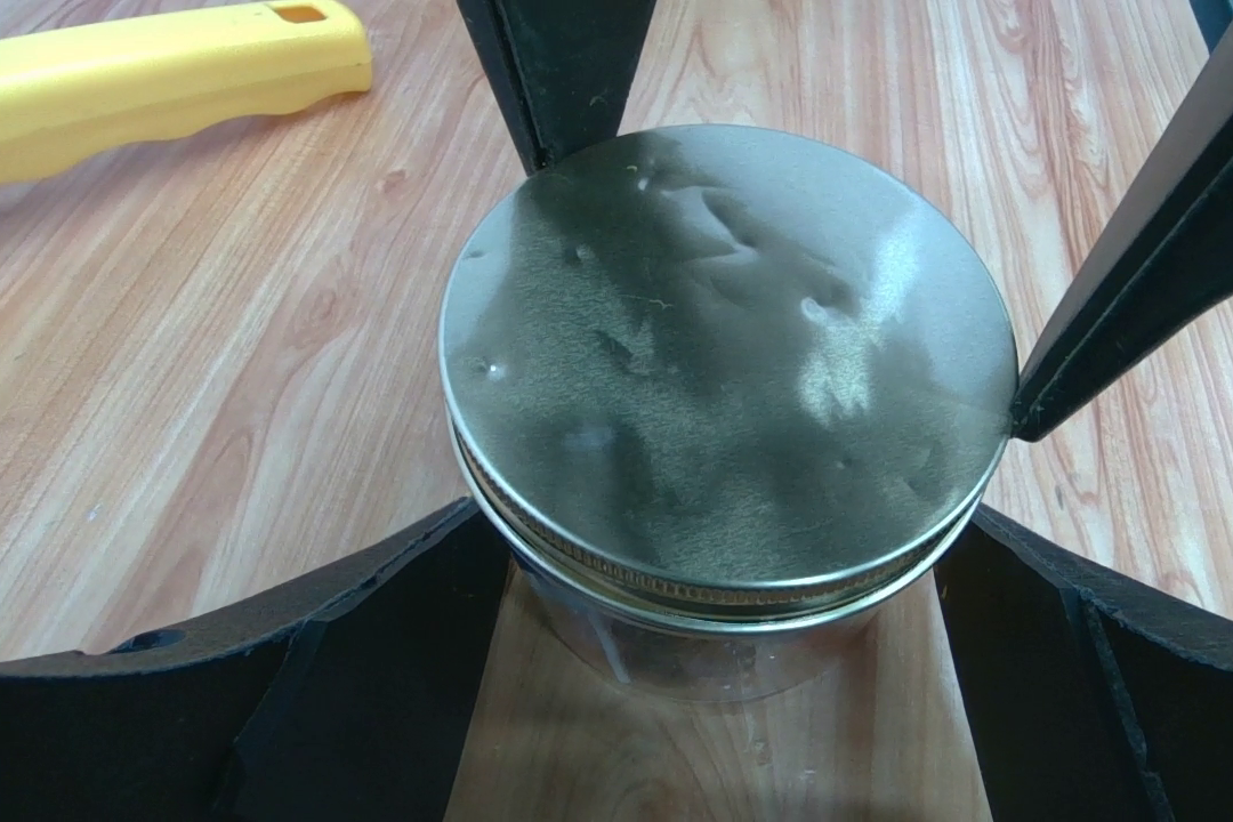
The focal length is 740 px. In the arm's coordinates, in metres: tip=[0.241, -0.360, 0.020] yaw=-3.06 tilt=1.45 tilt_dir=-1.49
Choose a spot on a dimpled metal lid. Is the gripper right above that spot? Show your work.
Dimpled metal lid: pixel (720, 360)
Going straight down, the gripper lands at: (720, 512)
Offset right in the picture ≈ -0.002 m
Offset up in the picture ≈ -0.005 m (measured in the arm's xy plane; from this camera angle, the point appears above the landing spot)
Picture right, in the arm's axes = (cos(yaw), sin(yaw)) = (cos(-3.06), sin(-3.06)) = (-0.997, -0.082)
Picture up, in the arm's axes = (-sin(yaw), cos(yaw)) = (0.082, -0.997)
Move = offset right × picture right + offset up × picture up = -0.002 × (-0.997, -0.082) + (-0.005) × (0.082, -0.997) = (0.002, 0.005) m
Goal = tip + move = (0.241, -0.360) + (0.002, 0.005) = (0.243, -0.355) m
Length of the move = √(0.002² + 0.005²) = 0.005 m
Lined up (within 0.02 m)? 0.005 < 0.02, so yes
